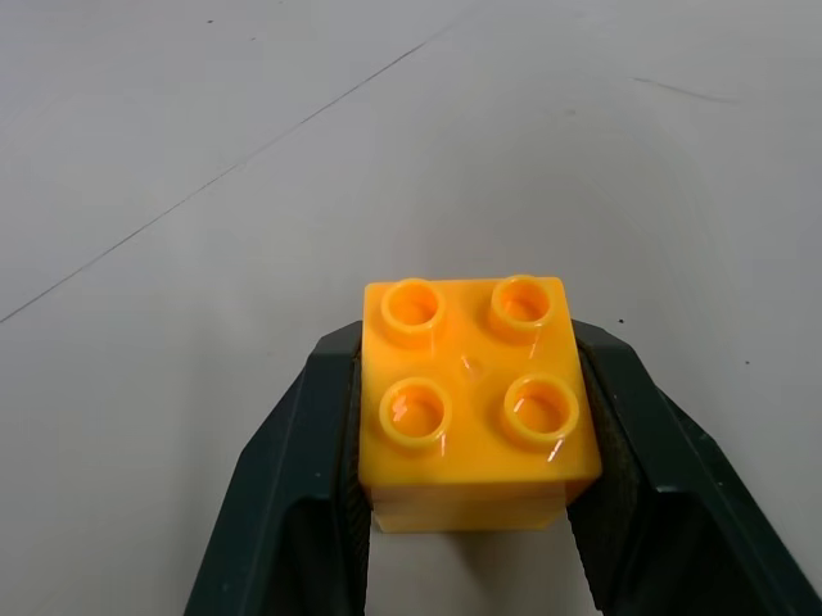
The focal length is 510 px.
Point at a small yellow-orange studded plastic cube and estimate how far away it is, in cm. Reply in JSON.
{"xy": [478, 442], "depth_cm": 7.0}
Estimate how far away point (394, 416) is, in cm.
7.1
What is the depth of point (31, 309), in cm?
12.5
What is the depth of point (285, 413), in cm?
6.8
